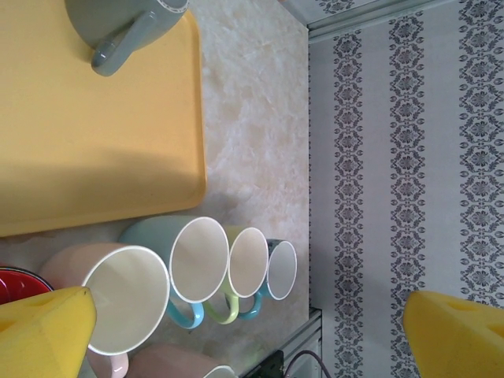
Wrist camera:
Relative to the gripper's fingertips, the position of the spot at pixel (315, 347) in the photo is lower.
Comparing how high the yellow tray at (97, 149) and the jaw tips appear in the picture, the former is higher.
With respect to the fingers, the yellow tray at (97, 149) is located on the left.
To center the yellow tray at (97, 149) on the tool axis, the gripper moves 15.8cm to the left and 2.9cm down.
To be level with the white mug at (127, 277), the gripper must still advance 15.5cm.
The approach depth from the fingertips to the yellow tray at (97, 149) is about 23.6cm.
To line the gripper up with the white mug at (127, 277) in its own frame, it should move 11.5cm to the left and 12.8cm down.
